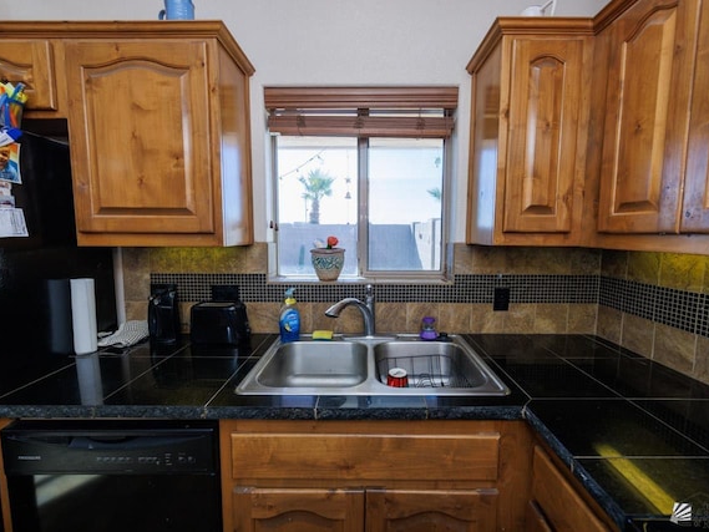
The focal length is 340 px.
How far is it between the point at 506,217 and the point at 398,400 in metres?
0.79

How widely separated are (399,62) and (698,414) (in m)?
1.69

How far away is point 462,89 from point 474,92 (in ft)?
0.19

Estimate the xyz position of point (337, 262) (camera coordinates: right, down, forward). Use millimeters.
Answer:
(-82, -19, 1667)

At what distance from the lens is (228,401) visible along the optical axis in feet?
3.35

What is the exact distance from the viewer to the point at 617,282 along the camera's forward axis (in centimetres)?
148

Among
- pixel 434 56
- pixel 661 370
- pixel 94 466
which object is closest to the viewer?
pixel 94 466

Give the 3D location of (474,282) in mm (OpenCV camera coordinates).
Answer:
(586, 79, 1629)

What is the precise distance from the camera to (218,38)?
4.09 feet

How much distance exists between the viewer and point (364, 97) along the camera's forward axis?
5.25 ft

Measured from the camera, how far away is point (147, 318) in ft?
5.39

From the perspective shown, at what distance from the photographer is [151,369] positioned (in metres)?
1.26

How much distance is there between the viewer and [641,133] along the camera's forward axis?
3.24ft

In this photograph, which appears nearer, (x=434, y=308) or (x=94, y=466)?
(x=94, y=466)

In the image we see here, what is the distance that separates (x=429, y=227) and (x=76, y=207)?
1.52 meters

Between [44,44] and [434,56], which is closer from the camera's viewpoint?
[44,44]

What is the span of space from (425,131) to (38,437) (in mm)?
1815

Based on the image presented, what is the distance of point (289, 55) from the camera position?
159 centimetres

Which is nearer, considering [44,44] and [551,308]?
[44,44]

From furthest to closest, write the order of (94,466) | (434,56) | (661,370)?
(434,56) > (661,370) > (94,466)

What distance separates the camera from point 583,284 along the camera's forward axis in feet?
5.25

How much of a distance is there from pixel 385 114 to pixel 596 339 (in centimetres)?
149

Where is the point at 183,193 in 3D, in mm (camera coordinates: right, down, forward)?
(-636, -271, 1292)
